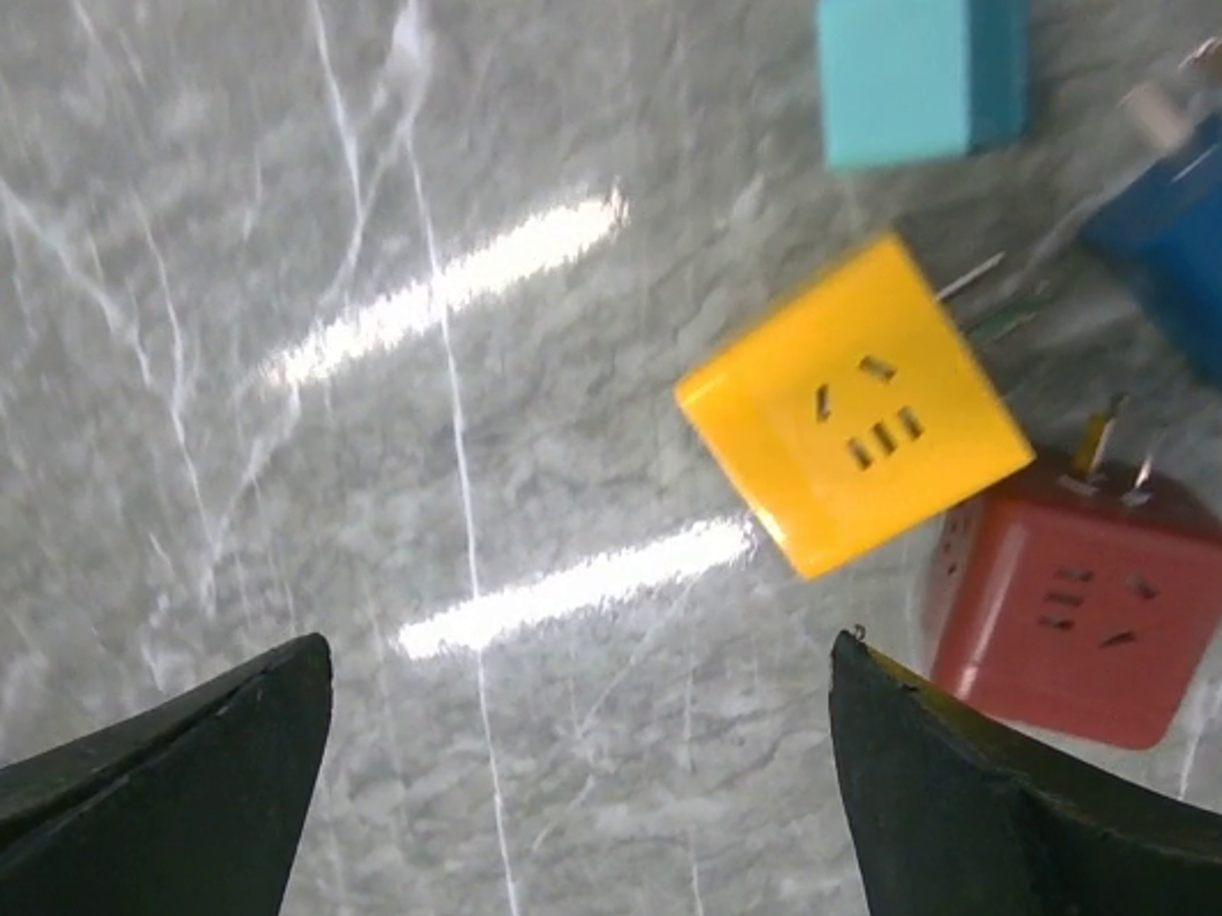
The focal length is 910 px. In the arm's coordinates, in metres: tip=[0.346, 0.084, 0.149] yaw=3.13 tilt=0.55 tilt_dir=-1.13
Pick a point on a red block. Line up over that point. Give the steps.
Red block: at (1078, 597)
Going straight down, the gripper lands at: (714, 442)
Gap right in the picture ≈ 0.093 m
Gap up in the picture ≈ -0.016 m
Picture right, in the arm's axes = (cos(yaw), sin(yaw)) = (cos(3.13), sin(3.13)) = (-1.000, 0.012)
Picture up, in the arm's axes = (-sin(yaw), cos(yaw)) = (-0.012, -1.000)
Move = gap right * picture right + gap up * picture up = 0.093 * (-1.000, 0.012) + (-0.016) * (-0.012, -1.000) = (-0.093, 0.017) m
Target = tip + move = (0.346, 0.084) + (-0.093, 0.017) = (0.253, 0.101) m
Length of the move = sqrt((-0.093)^2 + 0.017^2) = 0.095 m
Lined up before moving (within 0.02 m)? 0.095 >= 0.02, so no
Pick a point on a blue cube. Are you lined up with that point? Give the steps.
Blue cube: at (923, 79)
Going straight down, the gripper lands at: (714, 442)
Gap right in the picture ≈ 0.049 m
Gap up in the picture ≈ 0.094 m
Picture right, in the arm's axes = (cos(yaw), sin(yaw)) = (cos(3.13), sin(3.13)) = (-1.000, 0.012)
Picture up, in the arm's axes = (-sin(yaw), cos(yaw)) = (-0.012, -1.000)
Move = gap right * picture right + gap up * picture up = 0.049 * (-1.000, 0.012) + 0.094 * (-0.012, -1.000) = (-0.050, -0.093) m
Target = tip + move = (0.346, 0.084) + (-0.050, -0.093) = (0.296, -0.009) m
Length of the move = sqrt((-0.050)^2 + (-0.093)^2) = 0.106 m
Lined up (within 0.02 m)? 0.106 >= 0.02, so no
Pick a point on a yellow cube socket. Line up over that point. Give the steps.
Yellow cube socket: at (852, 415)
Going straight down, the gripper lands at: (714, 442)
Gap right in the picture ≈ 0.040 m
Gap up in the picture ≈ 0.024 m
Picture right, in the arm's axes = (cos(yaw), sin(yaw)) = (cos(3.13), sin(3.13)) = (-1.000, 0.012)
Picture up, in the arm's axes = (-sin(yaw), cos(yaw)) = (-0.012, -1.000)
Move = gap right * picture right + gap up * picture up = 0.040 * (-1.000, 0.012) + 0.024 * (-0.012, -1.000) = (-0.040, -0.024) m
Target = tip + move = (0.346, 0.084) + (-0.040, -0.024) = (0.306, 0.060) m
Length of the move = sqrt((-0.040)^2 + (-0.024)^2) = 0.047 m
Lined up before moving (within 0.02 m)? 0.047 >= 0.02, so no
